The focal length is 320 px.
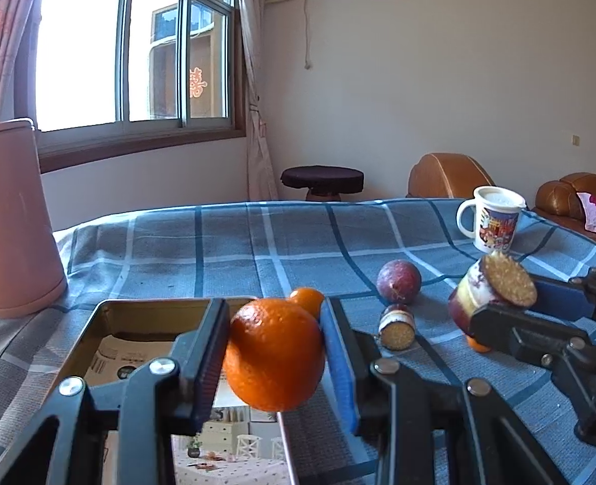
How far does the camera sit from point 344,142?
2525mm

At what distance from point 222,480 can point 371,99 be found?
8.655ft

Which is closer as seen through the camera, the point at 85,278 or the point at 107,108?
the point at 85,278

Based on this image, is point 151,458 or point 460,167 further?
point 460,167

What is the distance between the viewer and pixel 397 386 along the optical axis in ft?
0.240

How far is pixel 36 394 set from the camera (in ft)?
0.560

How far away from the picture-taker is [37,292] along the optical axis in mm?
282

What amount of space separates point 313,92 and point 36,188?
2513 millimetres

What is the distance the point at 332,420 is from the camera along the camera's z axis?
19.8 centimetres

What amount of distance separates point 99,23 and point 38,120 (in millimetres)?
582

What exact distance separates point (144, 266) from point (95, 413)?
0.368 meters

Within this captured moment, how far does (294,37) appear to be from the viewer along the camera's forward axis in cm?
229.6

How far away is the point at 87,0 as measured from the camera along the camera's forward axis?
0.848 m

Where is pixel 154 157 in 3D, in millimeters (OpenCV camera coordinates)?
(-743, -440, 1466)

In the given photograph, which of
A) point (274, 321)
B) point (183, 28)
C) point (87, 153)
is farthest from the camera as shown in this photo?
point (183, 28)

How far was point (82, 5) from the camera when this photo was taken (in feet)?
2.743

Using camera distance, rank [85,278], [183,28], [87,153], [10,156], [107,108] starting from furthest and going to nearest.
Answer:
[183,28] > [107,108] > [87,153] > [85,278] > [10,156]

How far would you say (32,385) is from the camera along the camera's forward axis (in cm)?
17.8

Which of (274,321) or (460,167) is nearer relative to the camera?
(274,321)

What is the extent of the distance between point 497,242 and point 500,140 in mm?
2300

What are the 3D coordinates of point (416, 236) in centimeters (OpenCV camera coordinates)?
(20.4, -0.8, 51.2)

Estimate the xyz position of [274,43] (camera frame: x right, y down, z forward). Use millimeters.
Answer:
(-180, -1746, 2356)
